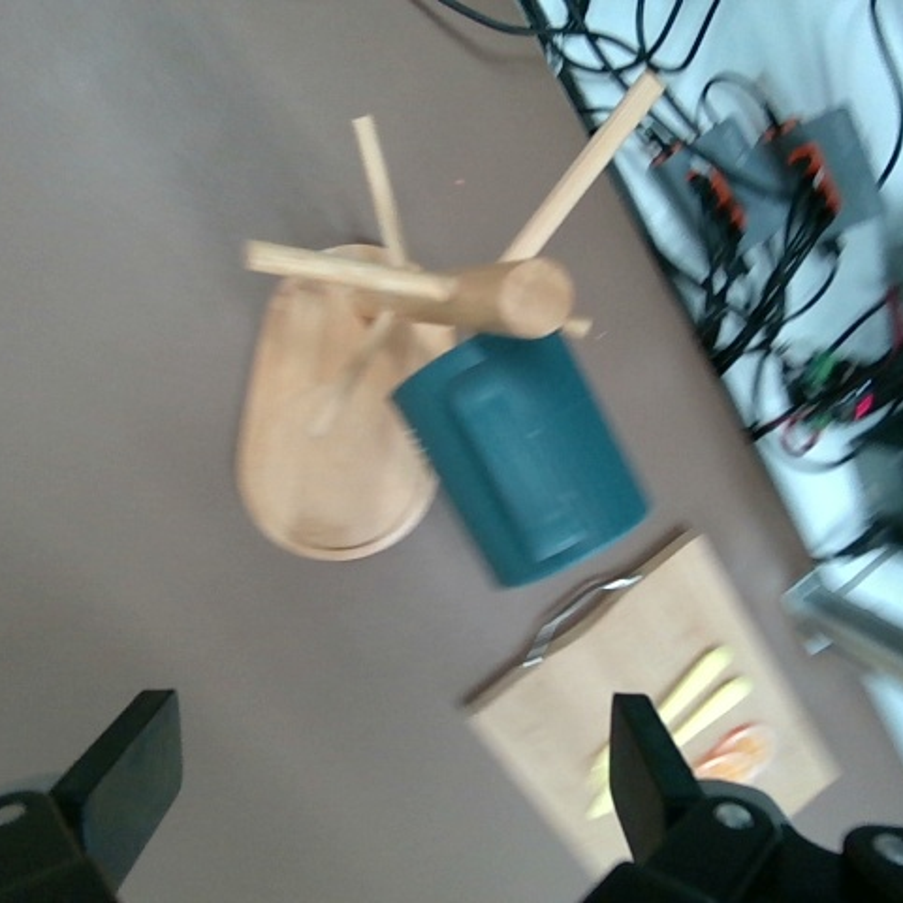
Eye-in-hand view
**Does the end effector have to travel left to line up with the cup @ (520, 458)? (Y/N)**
N

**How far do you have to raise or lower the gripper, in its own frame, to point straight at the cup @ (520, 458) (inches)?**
up: 2.1 in

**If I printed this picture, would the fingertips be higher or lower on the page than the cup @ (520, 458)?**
lower

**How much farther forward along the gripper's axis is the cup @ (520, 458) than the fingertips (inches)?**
4.2 in

